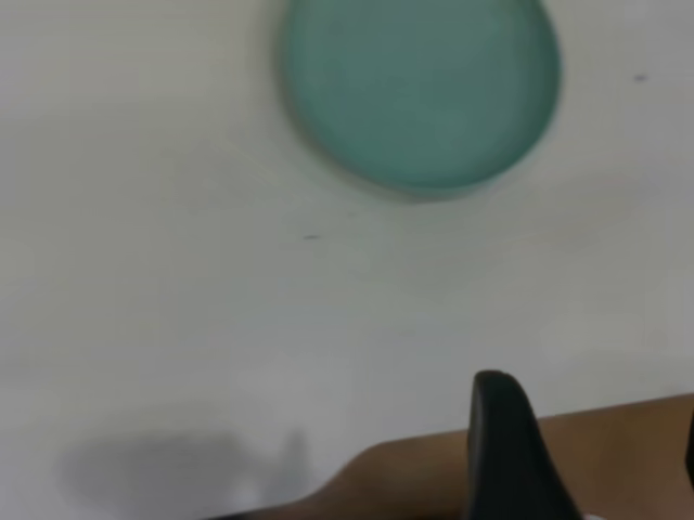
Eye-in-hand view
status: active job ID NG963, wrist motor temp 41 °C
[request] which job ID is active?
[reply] Job ID NG963
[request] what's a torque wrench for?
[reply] It tightens a bolt or nut to a set torque.
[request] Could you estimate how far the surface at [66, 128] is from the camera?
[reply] approximately 41.0cm
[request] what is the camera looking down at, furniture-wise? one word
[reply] Table
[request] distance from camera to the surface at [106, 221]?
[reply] approximately 40.2cm
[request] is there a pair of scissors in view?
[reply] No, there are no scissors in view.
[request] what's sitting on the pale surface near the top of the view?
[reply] A round teal-green plate is sitting on the pale surface.
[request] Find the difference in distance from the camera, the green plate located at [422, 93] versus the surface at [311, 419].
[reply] approximately 6.7cm
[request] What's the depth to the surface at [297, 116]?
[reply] approximately 44.3cm
